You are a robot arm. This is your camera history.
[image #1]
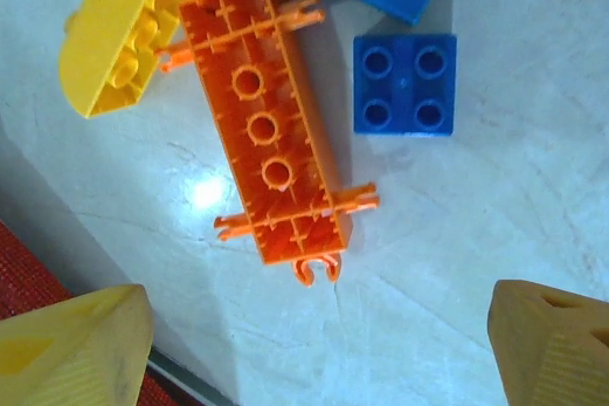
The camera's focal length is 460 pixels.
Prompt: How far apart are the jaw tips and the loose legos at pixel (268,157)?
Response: Estimated at 72 millimeters.

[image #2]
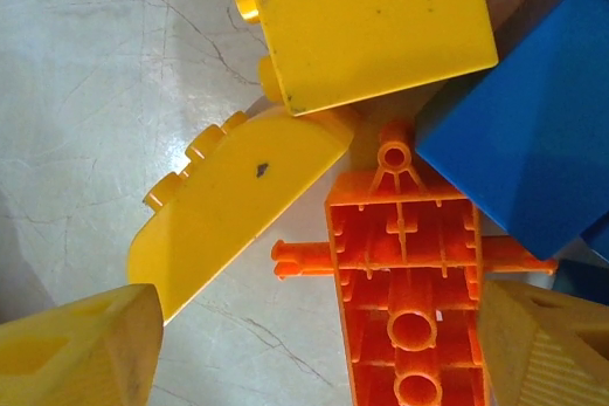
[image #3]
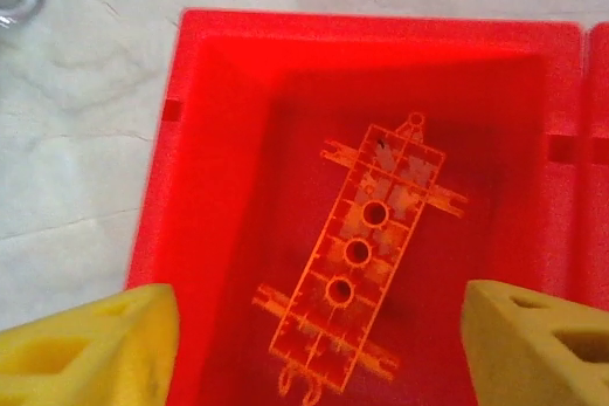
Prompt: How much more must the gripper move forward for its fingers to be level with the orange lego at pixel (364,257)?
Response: 69 millimeters more.

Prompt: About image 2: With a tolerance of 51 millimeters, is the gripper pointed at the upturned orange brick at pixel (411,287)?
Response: yes

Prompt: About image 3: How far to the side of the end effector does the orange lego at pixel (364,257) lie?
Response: Estimate: 18 millimeters to the right.

